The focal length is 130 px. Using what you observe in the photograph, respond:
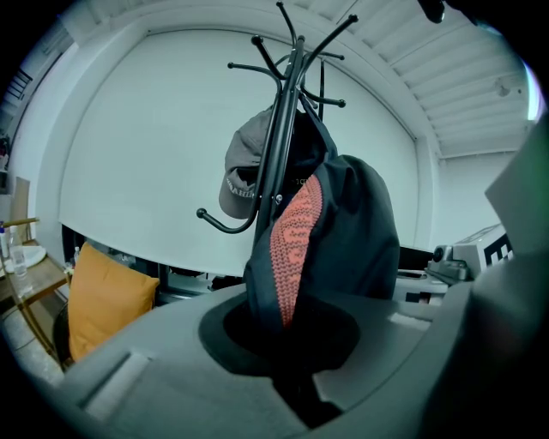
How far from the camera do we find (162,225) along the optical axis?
0.475 meters

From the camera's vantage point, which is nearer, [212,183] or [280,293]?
[280,293]

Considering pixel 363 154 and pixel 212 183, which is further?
pixel 363 154

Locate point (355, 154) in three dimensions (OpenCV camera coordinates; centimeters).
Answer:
(55.5, -43.6, 75.3)

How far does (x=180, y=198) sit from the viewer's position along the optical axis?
0.496 meters

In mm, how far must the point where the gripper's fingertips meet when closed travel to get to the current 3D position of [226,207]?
261

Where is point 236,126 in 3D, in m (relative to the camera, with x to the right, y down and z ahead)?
(-0.187, -0.449, 0.542)

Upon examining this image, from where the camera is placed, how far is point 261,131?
0.759 feet

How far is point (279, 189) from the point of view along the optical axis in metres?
0.202

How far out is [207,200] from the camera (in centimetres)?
53.0

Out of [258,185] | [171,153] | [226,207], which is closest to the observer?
[258,185]

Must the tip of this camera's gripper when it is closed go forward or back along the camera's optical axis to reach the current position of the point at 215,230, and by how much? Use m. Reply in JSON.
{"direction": "forward", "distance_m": 0.436}

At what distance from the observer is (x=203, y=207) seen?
527 mm

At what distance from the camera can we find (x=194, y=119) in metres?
0.481

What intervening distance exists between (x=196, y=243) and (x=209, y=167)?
34.4 centimetres

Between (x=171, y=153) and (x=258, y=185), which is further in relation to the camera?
(x=171, y=153)

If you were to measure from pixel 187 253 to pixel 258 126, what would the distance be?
575mm

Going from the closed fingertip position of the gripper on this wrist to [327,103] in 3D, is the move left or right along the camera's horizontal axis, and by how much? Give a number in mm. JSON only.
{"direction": "right", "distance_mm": 113}

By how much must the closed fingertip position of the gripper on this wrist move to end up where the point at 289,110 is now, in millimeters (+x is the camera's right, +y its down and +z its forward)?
(20, -260, 95)

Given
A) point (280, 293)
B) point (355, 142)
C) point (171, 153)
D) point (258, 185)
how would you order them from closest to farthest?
point (280, 293)
point (258, 185)
point (171, 153)
point (355, 142)

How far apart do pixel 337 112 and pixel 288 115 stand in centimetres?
85.0

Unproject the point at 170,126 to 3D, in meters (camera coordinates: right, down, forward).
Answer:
(-0.509, -0.448, 0.449)

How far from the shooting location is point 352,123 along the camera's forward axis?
74.5 centimetres

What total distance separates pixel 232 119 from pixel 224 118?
1.53 inches

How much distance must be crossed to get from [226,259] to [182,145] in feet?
1.884

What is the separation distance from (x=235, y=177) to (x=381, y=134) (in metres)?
1.406

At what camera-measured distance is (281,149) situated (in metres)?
0.205
